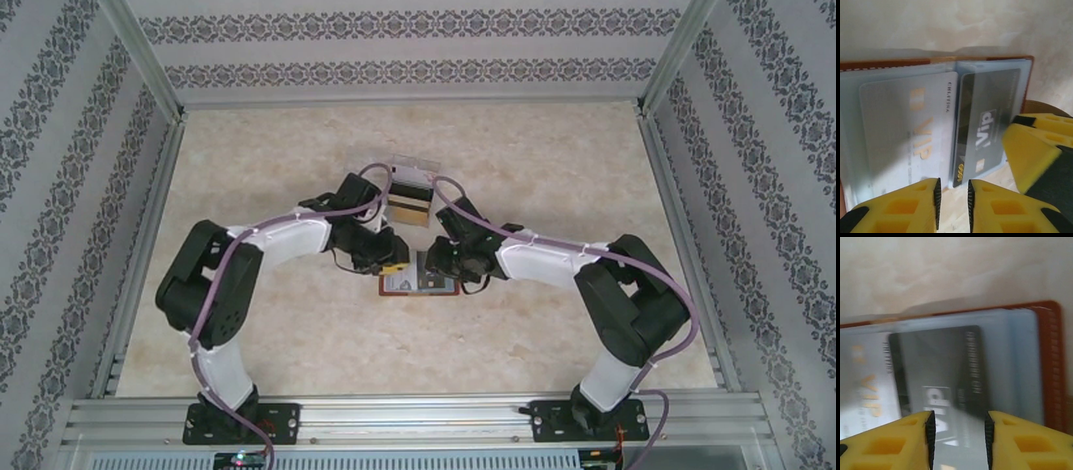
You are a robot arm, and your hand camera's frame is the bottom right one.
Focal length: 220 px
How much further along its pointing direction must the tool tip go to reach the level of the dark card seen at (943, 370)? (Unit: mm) 17 millimetres.
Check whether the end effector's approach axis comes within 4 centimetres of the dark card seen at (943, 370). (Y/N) Y.
